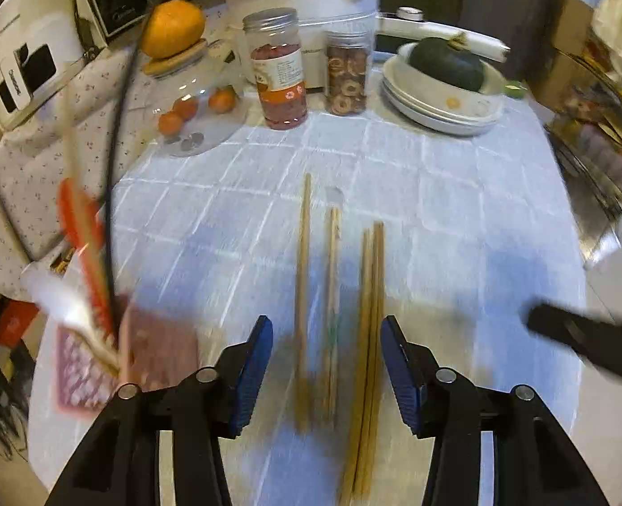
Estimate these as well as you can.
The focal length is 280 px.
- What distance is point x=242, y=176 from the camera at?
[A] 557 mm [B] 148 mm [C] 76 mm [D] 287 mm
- D
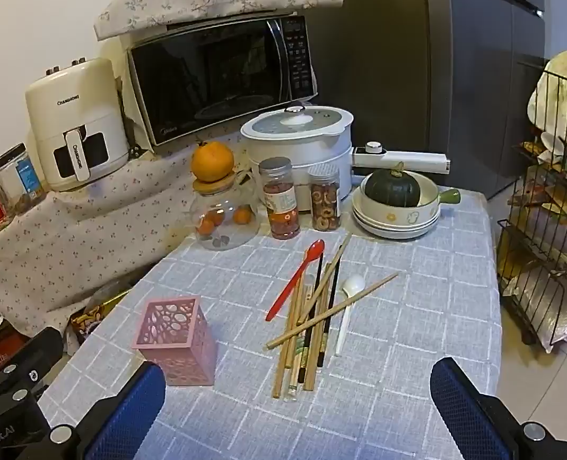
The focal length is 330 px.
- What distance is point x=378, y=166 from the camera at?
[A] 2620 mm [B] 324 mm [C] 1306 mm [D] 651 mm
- D
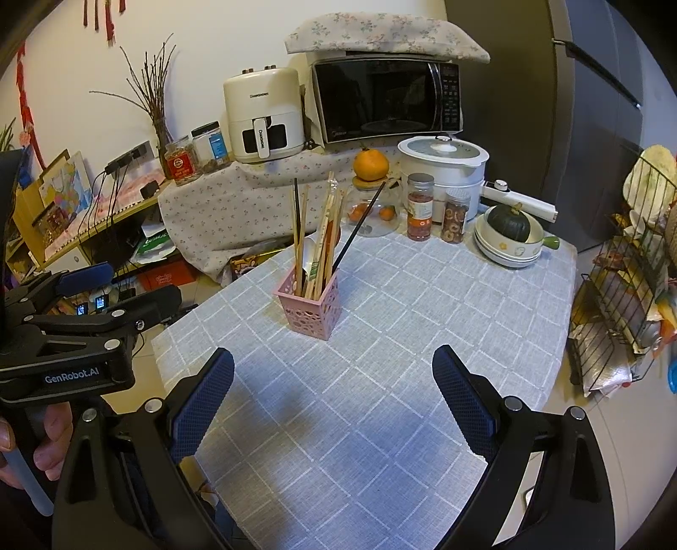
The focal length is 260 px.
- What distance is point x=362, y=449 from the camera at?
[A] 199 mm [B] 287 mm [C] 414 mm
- B
